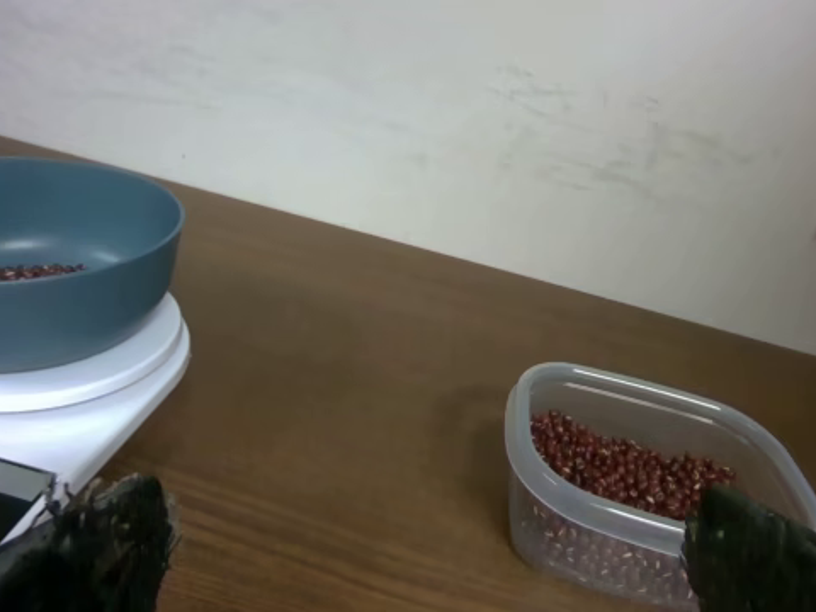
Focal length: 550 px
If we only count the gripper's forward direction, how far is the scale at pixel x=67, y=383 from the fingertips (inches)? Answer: 6.6 in
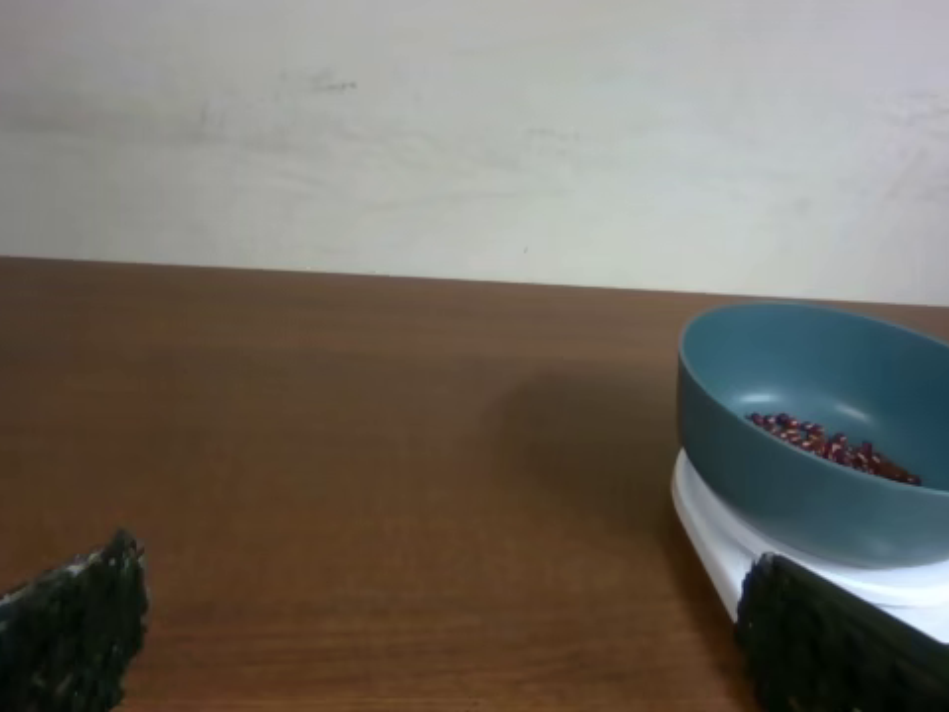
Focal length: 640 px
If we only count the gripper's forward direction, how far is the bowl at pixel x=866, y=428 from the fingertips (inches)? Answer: 9.7 in
